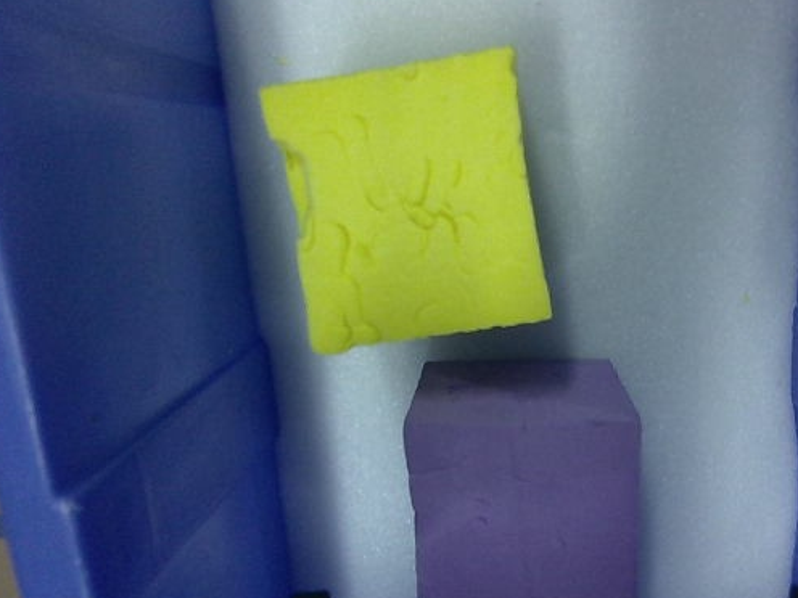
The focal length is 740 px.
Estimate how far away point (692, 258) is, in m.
0.231
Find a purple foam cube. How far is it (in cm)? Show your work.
Pixel: (525, 518)
Endpoints: (412, 505), (640, 501)
Apparent size = sqrt((640 - 412)^2 + (505 - 501)^2) = 228 px
Actual size: about 5.8 cm
Distance from the camera = focal length * actual size / apparent size = 740 * 5.8 / 228 = 18.8 cm
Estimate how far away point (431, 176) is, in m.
0.173
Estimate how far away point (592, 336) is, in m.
0.237
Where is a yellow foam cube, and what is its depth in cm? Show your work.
Pixel: (403, 195)
Endpoints: (385, 67), (427, 336)
Apparent size = sqrt((427 - 385)^2 + (336 - 67)^2) = 272 px
Actual size: about 6.2 cm
Distance from the camera = focal length * actual size / apparent size = 740 * 6.2 / 272 = 16.9 cm
